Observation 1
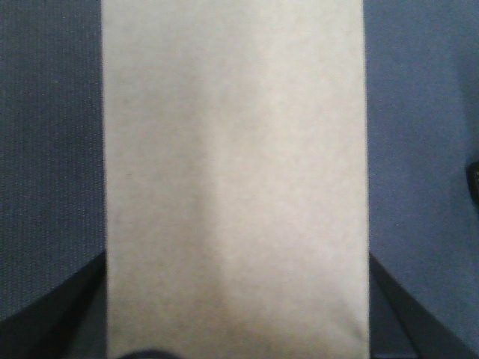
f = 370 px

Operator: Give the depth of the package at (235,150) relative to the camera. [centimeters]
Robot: Around 7.6 centimetres
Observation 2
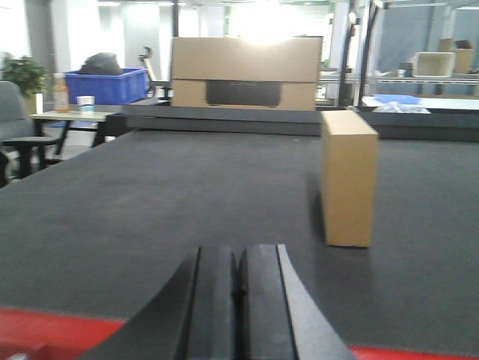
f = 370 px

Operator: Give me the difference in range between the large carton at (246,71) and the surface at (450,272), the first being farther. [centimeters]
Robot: Around 71.9 centimetres
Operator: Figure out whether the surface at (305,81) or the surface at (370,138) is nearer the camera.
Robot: The surface at (370,138)
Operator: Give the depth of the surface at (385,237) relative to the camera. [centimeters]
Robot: Around 51.1 centimetres
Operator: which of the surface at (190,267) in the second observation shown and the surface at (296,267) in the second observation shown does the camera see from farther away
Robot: The surface at (296,267) in the second observation shown
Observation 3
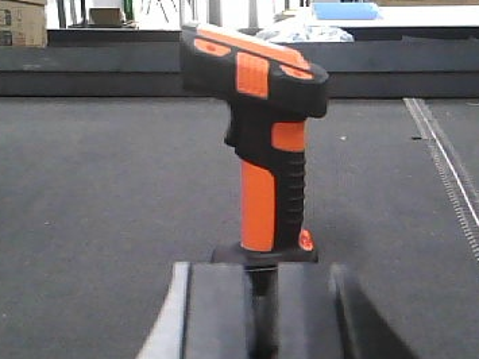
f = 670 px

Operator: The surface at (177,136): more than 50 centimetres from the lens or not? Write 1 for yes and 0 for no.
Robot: 1
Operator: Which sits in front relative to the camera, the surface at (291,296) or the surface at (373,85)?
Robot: The surface at (291,296)
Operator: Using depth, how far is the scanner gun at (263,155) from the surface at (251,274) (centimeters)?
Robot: Around 7.8 centimetres
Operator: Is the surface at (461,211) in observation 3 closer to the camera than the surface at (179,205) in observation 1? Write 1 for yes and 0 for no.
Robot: 0
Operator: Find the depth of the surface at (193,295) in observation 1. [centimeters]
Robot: Around 7.4 centimetres
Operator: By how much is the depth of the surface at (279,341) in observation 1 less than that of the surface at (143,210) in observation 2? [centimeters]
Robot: 52.0 centimetres
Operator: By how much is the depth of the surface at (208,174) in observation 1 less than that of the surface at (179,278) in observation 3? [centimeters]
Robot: 3.7 centimetres
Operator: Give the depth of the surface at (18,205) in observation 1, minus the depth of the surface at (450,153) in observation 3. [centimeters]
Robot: -52.4 centimetres
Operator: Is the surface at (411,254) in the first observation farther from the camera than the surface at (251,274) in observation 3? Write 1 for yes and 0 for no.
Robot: 0
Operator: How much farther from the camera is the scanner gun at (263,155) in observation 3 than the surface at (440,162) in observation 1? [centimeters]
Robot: 14.9 centimetres
